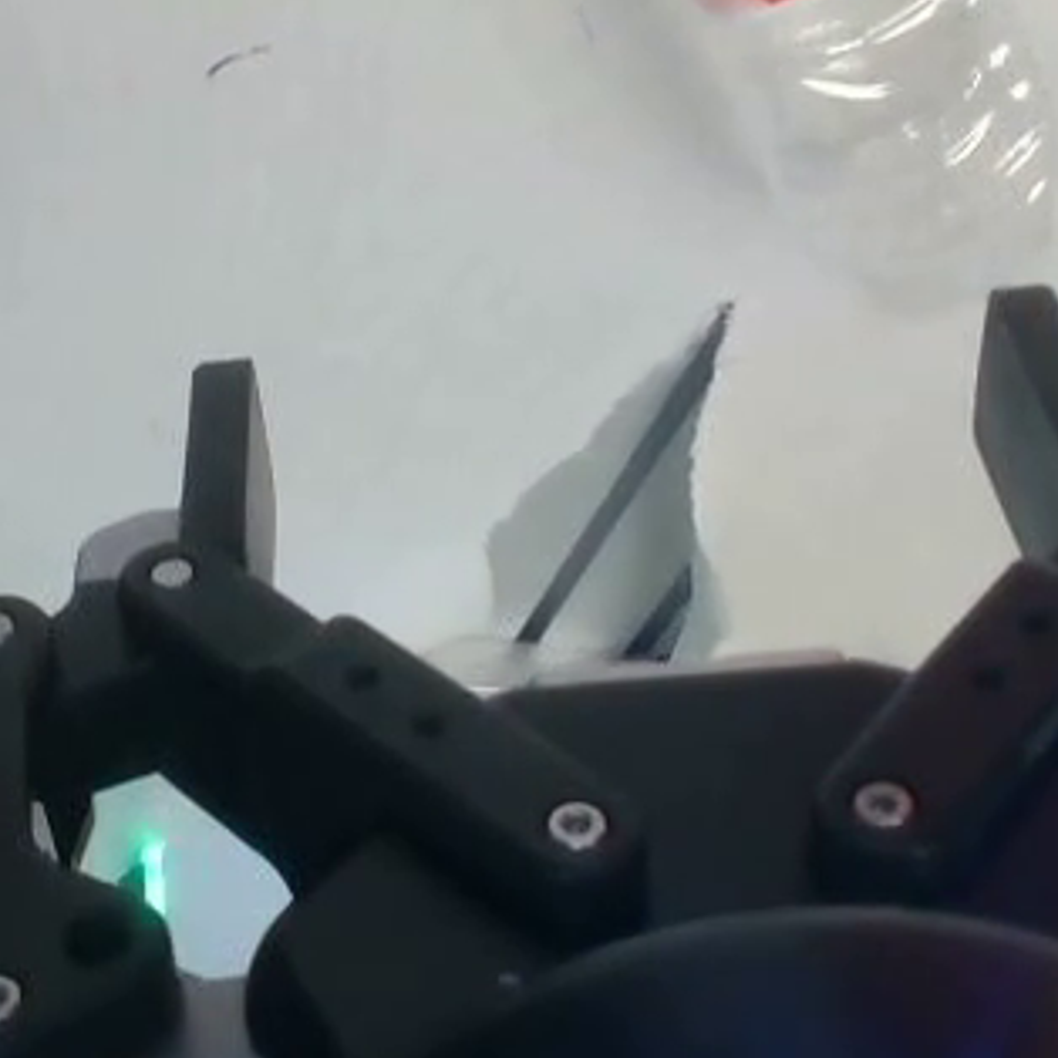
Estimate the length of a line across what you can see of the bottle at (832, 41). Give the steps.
True size: about 5.7 cm
Opposite edges: (719, 64), (1014, 7)
Size in the image = sqrt((1014 - 719)^2 + (64 - 7)^2) = 300 px
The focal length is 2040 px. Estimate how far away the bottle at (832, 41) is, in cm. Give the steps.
Distance = focal length * true size / size in the image = 2040 * 5.7 / 300 = 38.8 cm
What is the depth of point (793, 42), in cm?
39.0
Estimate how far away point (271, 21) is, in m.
0.450
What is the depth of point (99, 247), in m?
0.501
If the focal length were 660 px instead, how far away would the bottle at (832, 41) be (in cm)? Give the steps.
Distance = focal length * true size / size in the image = 660 * 5.7 / 300 = 12.5 cm
